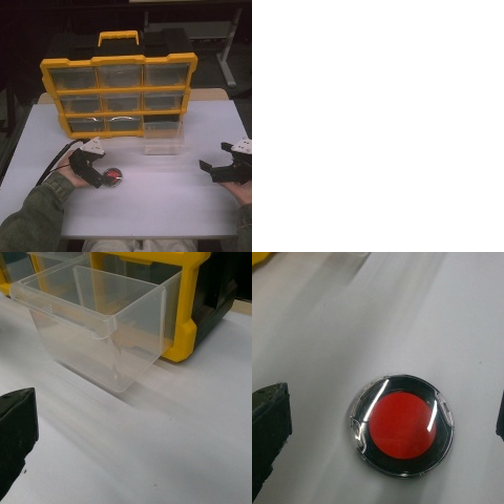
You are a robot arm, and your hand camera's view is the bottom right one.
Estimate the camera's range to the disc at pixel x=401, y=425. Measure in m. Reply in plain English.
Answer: Measured from the camera, the disc at pixel x=401, y=425 is 0.139 metres away.
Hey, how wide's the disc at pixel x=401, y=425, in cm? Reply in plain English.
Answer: The disc at pixel x=401, y=425 is roughly 6.3 centimetres across.
